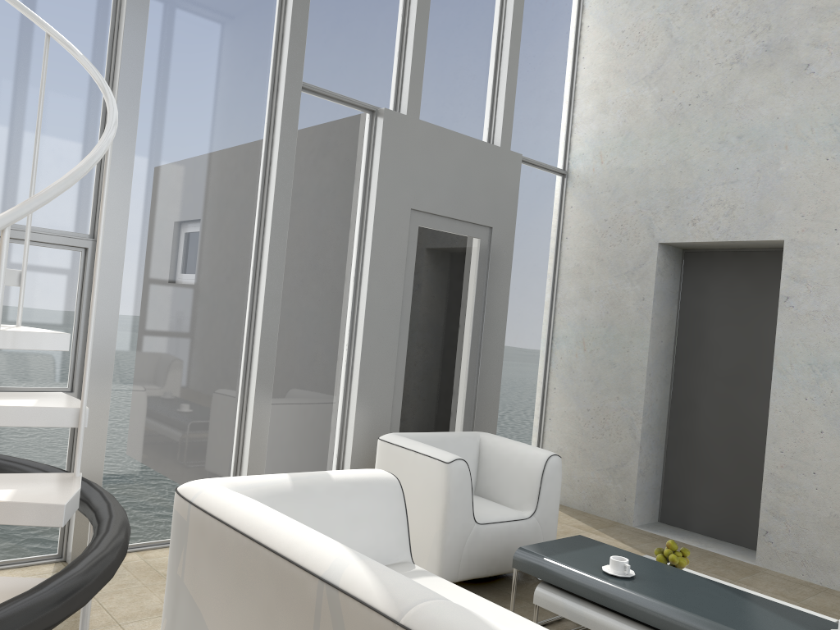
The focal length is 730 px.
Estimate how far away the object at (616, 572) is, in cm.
301.4
